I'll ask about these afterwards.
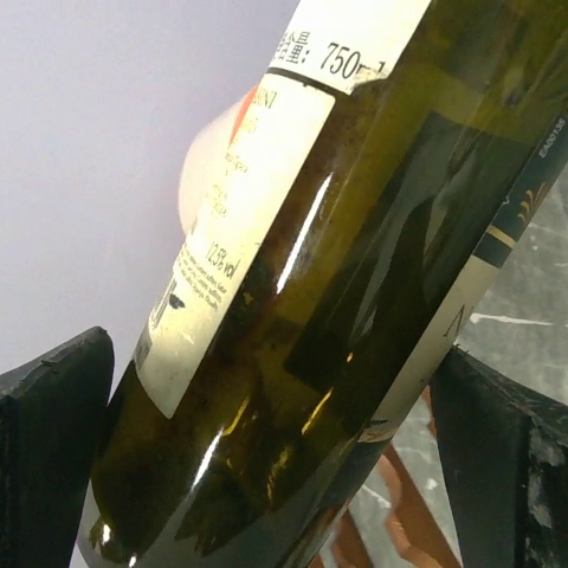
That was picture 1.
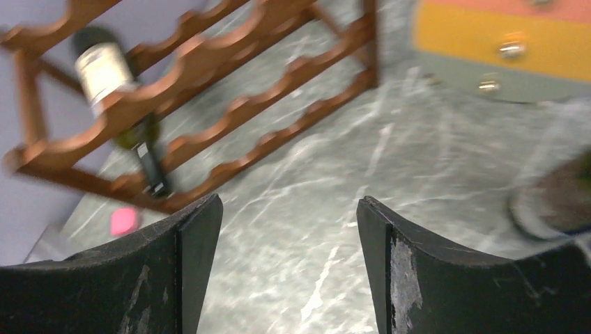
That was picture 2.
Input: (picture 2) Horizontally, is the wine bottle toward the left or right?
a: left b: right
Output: a
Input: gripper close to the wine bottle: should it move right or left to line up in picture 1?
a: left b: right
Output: b
